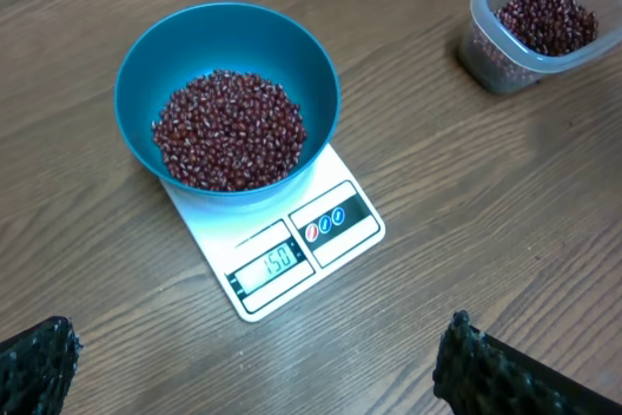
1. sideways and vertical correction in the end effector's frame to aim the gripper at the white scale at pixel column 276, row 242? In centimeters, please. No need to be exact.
Right by 1 centimeter / down by 10 centimeters
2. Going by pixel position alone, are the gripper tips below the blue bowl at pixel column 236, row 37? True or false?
True
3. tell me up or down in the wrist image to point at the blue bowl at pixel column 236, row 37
Up
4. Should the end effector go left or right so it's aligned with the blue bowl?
Left
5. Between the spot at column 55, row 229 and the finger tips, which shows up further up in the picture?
The spot at column 55, row 229
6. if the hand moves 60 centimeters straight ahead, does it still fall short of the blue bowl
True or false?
False
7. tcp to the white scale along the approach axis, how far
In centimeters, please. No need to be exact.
Approx. 21 centimeters
